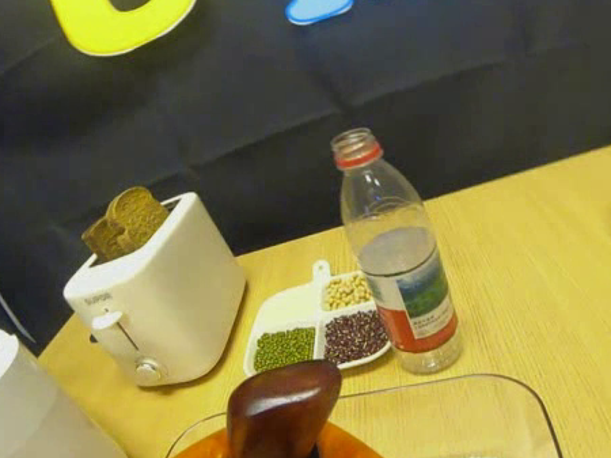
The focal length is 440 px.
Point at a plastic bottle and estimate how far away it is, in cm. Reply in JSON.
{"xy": [389, 229], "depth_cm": 29.3}
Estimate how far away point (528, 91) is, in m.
0.60
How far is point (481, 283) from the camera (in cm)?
43.0
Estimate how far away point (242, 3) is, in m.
0.64
